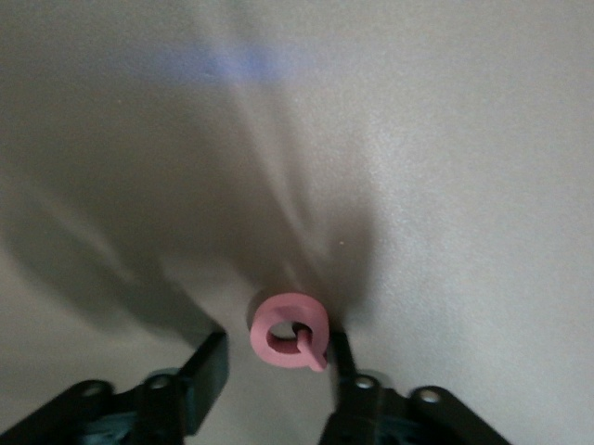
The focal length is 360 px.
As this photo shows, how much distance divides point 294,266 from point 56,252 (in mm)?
89

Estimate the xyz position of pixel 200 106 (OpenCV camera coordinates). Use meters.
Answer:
(-0.031, -0.038, 0.112)

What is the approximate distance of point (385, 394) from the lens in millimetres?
113

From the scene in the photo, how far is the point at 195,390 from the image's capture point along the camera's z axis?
122mm

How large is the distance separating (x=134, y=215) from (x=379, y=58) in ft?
0.32

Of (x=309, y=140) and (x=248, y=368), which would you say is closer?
(x=309, y=140)

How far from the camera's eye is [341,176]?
0.406 feet

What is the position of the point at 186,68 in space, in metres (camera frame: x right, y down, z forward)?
(-0.034, -0.048, 0.108)

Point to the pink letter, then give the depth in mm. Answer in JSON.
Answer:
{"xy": [290, 330], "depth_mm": 151}

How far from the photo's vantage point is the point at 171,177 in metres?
0.12

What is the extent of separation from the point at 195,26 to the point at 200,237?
0.225ft

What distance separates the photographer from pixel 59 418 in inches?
3.75

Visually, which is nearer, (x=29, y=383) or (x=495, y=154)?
(x=495, y=154)

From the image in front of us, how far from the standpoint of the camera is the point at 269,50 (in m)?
0.11

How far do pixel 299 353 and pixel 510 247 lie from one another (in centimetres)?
9.3

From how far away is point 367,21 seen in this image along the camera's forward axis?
104mm

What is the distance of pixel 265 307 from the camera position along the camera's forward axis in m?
0.14
